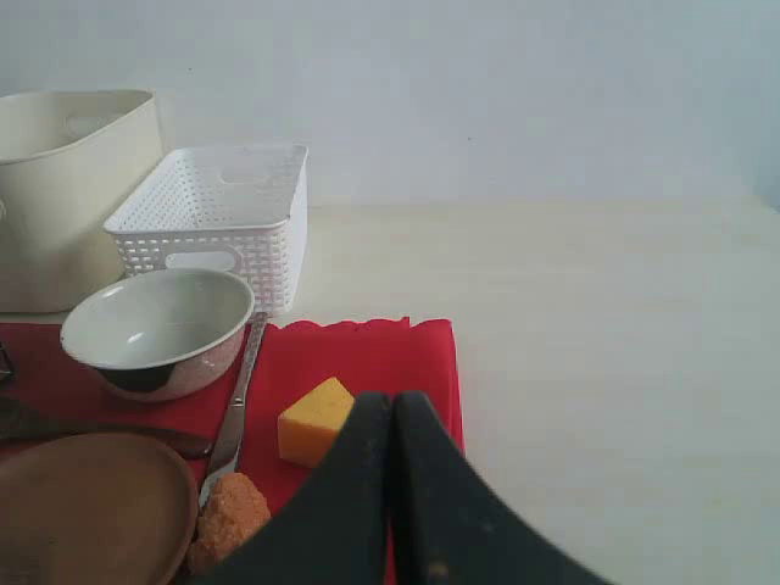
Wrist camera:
Operator: Compute the lateral displacement of the cheese from the center of the fingertips.
a. left by 41 mm b. right by 41 mm
Robot: a.
Operator: What distance along the pointing axis separates the jaws from the cheese?
a. 43 mm b. 90 mm c. 189 mm
Robot: c.
